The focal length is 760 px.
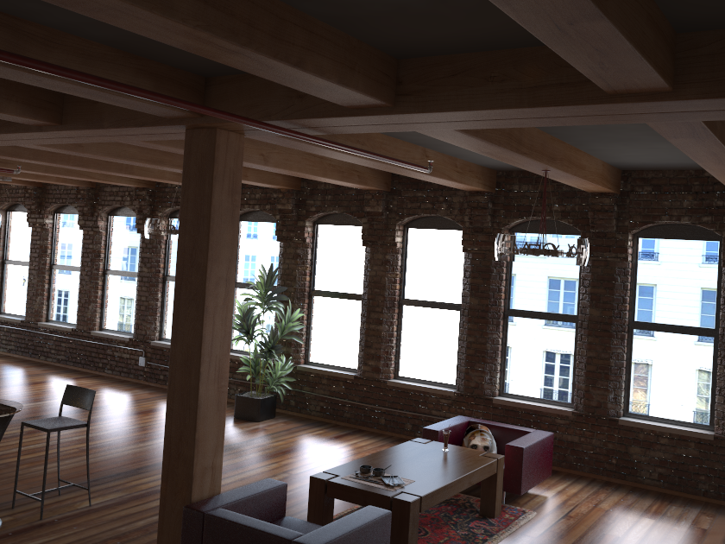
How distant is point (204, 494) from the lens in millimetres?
5273

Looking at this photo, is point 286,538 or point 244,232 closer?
point 286,538

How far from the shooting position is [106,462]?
26.1 feet

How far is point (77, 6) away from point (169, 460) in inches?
134

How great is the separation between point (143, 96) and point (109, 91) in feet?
2.18

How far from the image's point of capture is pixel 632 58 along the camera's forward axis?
2914 millimetres

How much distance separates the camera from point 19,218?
1460 centimetres

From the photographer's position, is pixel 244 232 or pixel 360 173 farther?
pixel 244 232

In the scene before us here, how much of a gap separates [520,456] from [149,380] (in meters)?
7.07

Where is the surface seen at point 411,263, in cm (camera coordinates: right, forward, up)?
(64, 998, 11)

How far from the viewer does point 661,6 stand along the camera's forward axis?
307 cm

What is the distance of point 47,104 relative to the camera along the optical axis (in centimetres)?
567

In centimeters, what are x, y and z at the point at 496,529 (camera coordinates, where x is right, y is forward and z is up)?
(115, 662, -220)

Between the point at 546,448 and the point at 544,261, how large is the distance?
238cm

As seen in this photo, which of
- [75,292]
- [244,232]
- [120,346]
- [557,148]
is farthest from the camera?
[75,292]

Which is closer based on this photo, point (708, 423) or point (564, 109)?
point (564, 109)

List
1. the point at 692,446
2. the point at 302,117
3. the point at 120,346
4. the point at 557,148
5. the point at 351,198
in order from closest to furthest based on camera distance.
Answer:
1. the point at 302,117
2. the point at 557,148
3. the point at 692,446
4. the point at 351,198
5. the point at 120,346

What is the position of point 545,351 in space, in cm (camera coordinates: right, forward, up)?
(214, 897, -92)

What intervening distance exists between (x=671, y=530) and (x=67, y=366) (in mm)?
10200

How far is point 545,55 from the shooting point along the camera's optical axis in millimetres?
3742

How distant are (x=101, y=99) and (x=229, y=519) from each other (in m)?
2.69

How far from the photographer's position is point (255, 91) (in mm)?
4760

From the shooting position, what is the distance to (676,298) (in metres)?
8.20
